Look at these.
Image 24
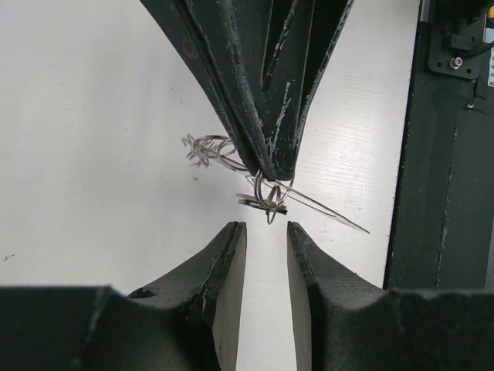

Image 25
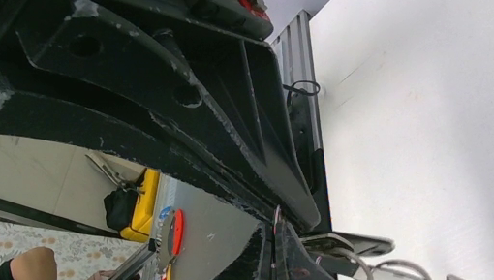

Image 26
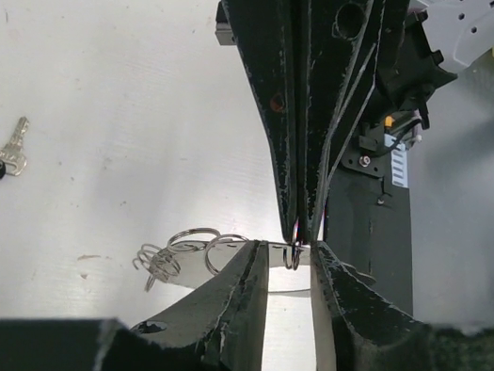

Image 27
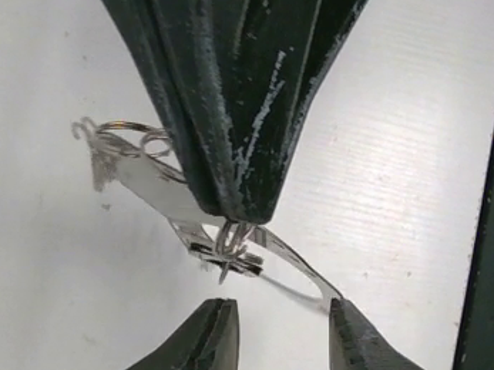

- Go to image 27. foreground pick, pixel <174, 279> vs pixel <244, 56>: Pixel <244, 56>.
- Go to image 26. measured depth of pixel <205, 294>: 4 inches.
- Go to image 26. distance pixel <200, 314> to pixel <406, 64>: 17 inches.
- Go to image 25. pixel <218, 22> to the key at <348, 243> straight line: 4 inches.
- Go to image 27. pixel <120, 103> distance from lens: 15 inches.
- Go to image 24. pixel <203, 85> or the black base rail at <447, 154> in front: Pixel <203, 85>.
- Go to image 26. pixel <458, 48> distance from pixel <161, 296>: 15 inches.
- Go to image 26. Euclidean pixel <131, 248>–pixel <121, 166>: 3 inches.
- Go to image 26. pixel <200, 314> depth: 3 inches.
